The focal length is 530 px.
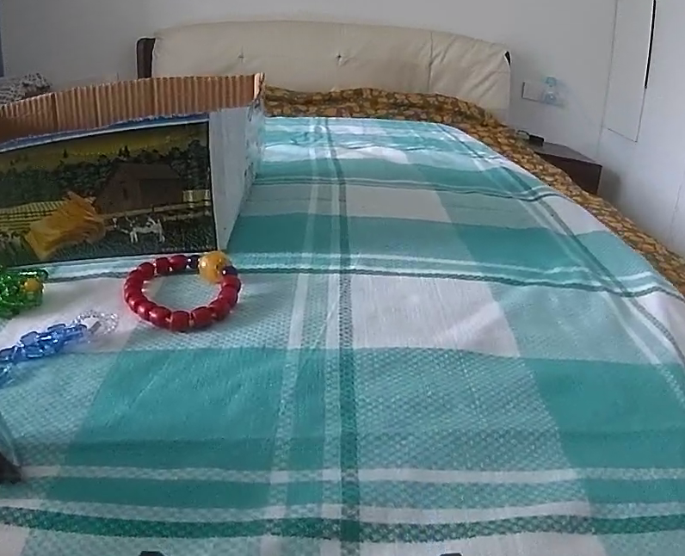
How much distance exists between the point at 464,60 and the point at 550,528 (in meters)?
2.563

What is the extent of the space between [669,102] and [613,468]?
2.580 metres

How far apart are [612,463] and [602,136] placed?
3001mm

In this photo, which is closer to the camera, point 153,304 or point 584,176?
point 153,304

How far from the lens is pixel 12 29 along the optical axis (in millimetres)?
2193

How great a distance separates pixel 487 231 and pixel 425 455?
240 mm

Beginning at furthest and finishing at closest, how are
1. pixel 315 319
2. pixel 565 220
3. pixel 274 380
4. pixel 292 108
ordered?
pixel 292 108, pixel 565 220, pixel 315 319, pixel 274 380

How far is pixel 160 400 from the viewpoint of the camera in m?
0.184

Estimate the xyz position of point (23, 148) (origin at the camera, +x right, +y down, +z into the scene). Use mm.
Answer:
(-178, -87, 262)

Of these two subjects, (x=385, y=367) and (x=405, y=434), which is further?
(x=385, y=367)

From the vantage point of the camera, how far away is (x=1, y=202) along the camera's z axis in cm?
27.5

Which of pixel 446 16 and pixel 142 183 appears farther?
pixel 446 16

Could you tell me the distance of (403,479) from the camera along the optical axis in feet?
0.509

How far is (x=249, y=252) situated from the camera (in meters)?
0.313

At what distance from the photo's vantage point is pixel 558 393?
20.1 centimetres

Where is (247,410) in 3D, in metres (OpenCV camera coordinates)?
(-0.034, 0.047, 0.182)

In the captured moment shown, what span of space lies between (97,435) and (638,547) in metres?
0.186

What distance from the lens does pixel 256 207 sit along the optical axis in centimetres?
39.1

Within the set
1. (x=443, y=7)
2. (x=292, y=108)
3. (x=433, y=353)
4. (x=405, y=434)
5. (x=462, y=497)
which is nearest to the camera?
(x=462, y=497)

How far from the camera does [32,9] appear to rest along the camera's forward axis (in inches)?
85.27

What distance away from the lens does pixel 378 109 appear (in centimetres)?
223.7

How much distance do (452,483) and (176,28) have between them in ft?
8.516

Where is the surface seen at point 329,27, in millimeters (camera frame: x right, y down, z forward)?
(-37, -1187, 2287)
